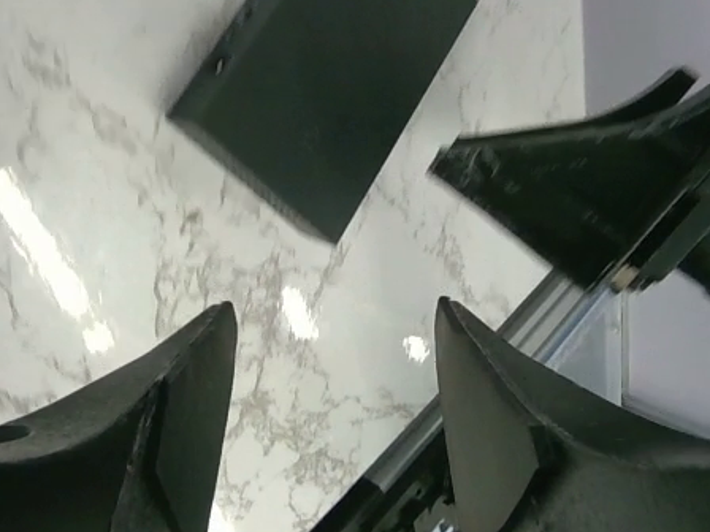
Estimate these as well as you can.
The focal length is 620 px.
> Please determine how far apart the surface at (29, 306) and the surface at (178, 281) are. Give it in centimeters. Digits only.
6.3
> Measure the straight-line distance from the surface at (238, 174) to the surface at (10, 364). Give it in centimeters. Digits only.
11.8
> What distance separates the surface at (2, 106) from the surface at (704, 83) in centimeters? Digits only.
51.1
